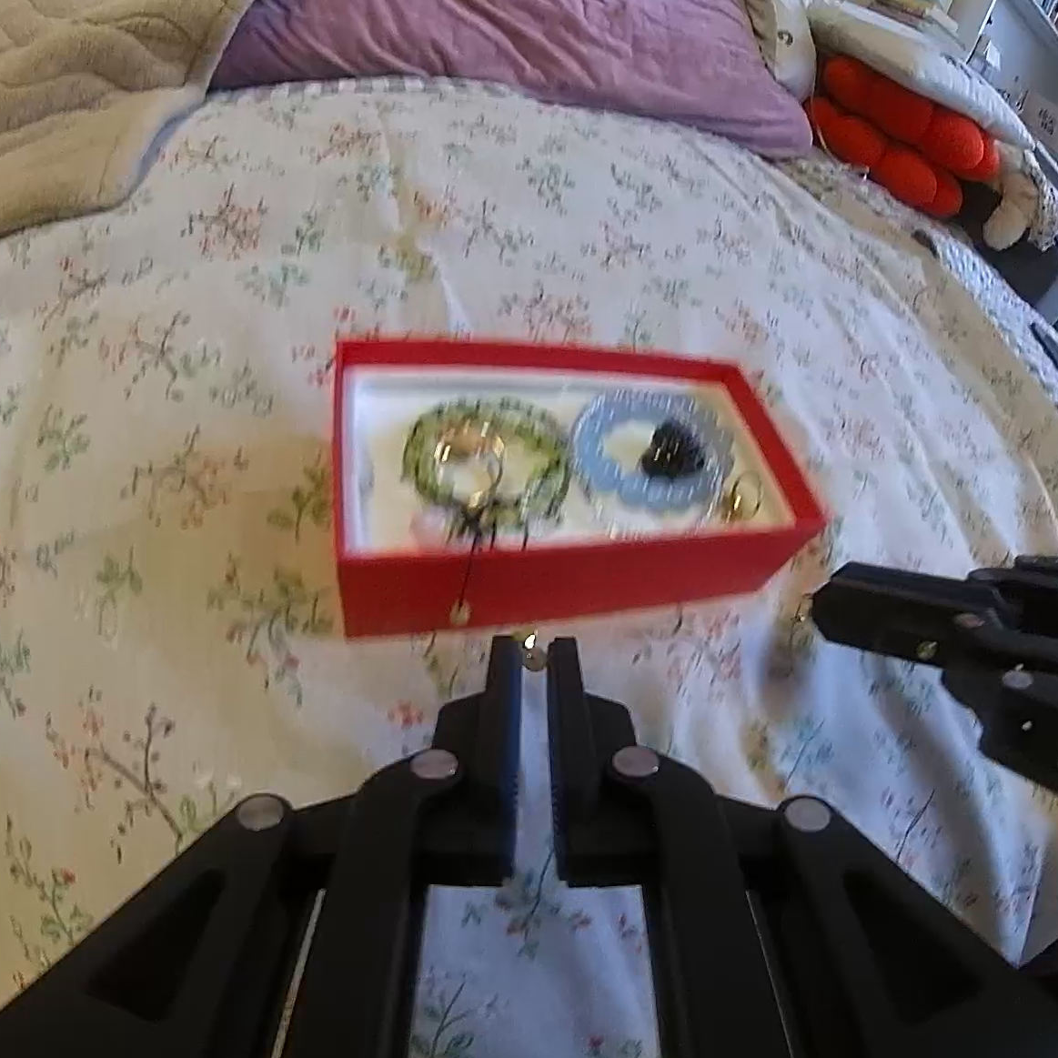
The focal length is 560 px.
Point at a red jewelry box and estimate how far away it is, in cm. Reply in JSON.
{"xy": [399, 592], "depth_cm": 16.2}
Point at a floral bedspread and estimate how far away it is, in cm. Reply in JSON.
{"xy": [81, 596], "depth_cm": 16.3}
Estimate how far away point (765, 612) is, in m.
0.235
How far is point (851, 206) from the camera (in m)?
0.569
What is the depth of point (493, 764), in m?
0.080
